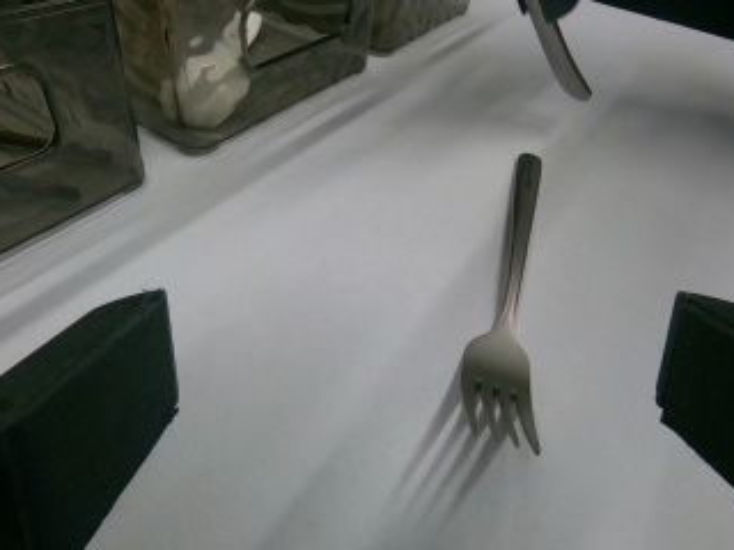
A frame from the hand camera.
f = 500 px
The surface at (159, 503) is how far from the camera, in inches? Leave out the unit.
5.0
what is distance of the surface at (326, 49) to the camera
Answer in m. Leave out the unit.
0.273
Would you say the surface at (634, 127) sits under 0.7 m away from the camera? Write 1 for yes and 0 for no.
1
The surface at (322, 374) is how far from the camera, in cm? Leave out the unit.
15.9
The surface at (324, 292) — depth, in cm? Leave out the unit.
18.3
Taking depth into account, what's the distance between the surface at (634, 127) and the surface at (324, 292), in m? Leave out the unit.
0.250
